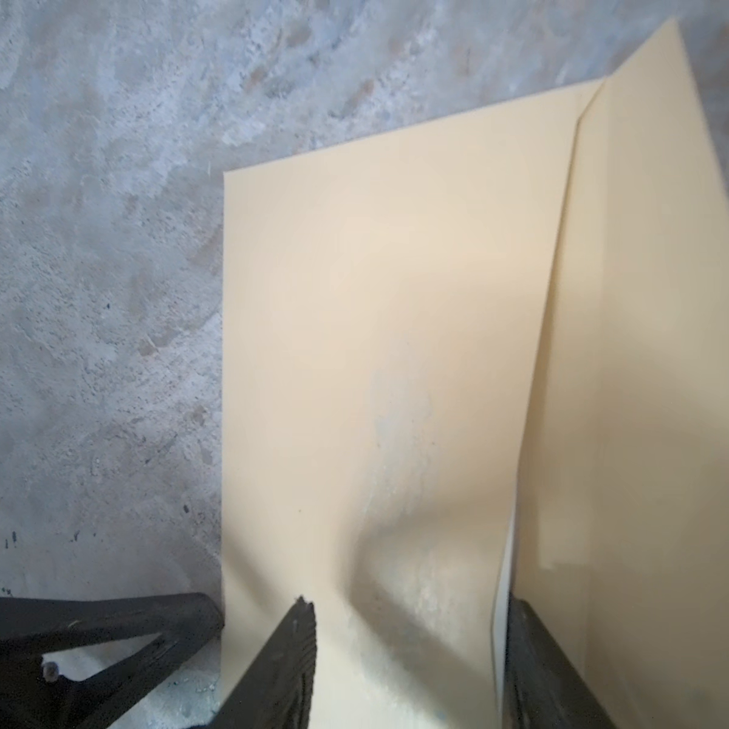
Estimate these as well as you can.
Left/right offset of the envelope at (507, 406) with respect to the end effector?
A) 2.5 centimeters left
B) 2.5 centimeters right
B
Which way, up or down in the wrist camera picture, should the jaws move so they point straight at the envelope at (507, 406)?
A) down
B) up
B
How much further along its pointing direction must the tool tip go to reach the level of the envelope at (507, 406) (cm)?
2.2 centimeters.
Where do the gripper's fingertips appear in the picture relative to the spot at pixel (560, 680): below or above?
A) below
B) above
B
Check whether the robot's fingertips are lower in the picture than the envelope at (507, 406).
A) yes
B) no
A
